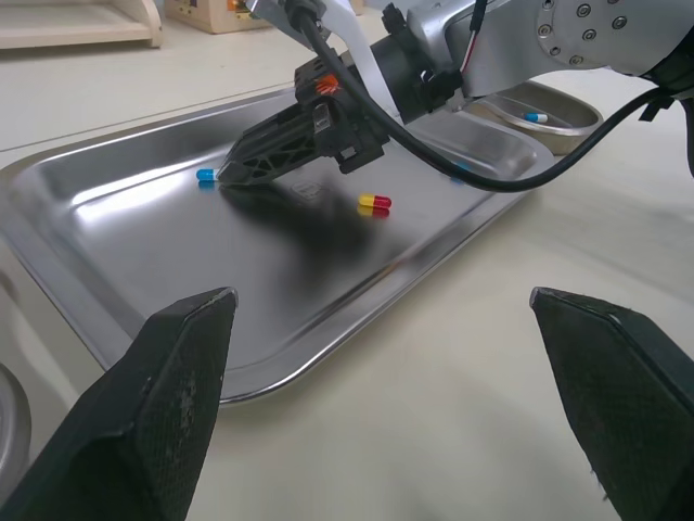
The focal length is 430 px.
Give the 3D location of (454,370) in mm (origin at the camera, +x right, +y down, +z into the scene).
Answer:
(44, 45, 178)

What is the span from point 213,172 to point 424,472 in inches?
8.55

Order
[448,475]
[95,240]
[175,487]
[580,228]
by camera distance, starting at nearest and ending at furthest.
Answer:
1. [175,487]
2. [448,475]
3. [95,240]
4. [580,228]

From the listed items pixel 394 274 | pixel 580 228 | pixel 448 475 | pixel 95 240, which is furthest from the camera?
pixel 580 228

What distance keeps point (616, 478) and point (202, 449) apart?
2.84 inches

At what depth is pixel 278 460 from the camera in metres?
0.142

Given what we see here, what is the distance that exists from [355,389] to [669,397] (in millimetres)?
119

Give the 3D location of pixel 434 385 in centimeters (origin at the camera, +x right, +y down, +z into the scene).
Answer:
(3.4, 5.0, 17.1)

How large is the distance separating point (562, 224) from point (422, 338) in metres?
0.147

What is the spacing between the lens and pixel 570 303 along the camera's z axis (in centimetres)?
8.7

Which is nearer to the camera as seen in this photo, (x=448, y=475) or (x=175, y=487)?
(x=175, y=487)

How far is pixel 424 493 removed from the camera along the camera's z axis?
13.8 centimetres

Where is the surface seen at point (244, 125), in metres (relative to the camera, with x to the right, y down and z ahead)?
(-0.078, -0.102, 0.317)

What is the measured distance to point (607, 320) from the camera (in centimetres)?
7.5

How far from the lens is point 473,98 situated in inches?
8.88

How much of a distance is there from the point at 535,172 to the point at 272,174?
6.61 inches

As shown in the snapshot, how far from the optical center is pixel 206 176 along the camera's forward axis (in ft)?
0.892

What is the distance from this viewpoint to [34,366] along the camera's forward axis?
6.17 inches

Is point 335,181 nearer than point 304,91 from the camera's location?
No

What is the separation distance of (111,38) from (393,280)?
0.453 metres

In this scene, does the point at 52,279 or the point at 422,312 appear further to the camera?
the point at 422,312

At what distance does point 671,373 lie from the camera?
62 millimetres

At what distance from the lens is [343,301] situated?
20.1 cm
